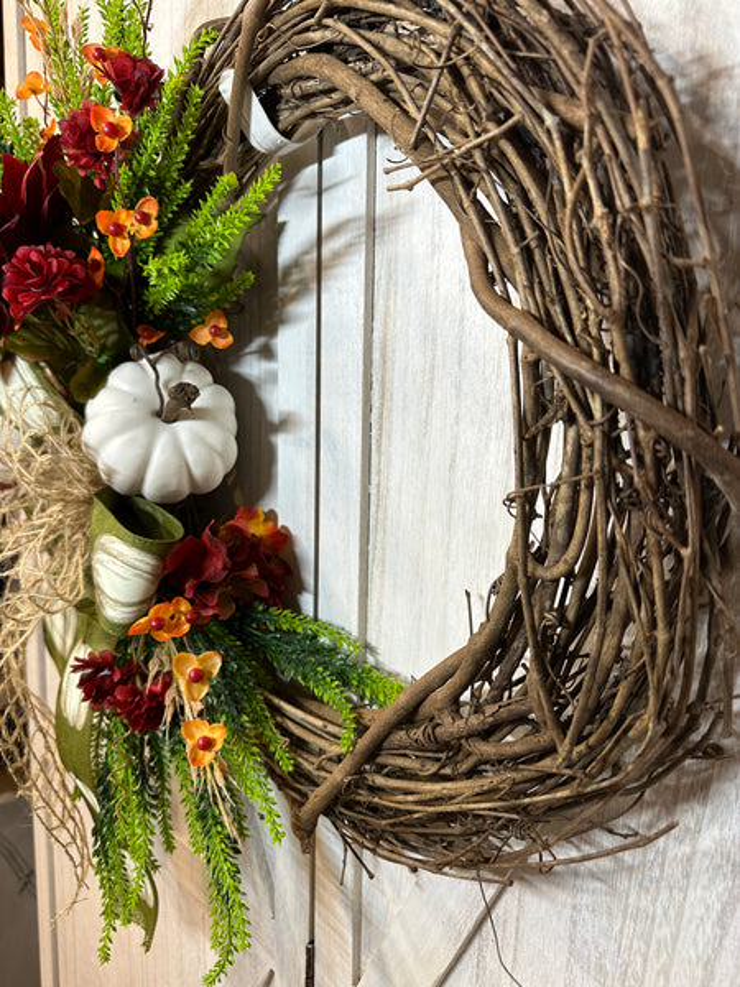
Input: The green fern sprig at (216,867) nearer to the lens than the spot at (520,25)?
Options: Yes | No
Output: No
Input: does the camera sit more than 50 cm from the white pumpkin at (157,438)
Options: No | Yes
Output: Yes
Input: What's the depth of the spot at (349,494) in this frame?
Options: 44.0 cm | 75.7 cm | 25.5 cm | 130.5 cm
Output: 75.7 cm
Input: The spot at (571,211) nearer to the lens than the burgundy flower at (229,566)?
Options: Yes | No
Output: Yes
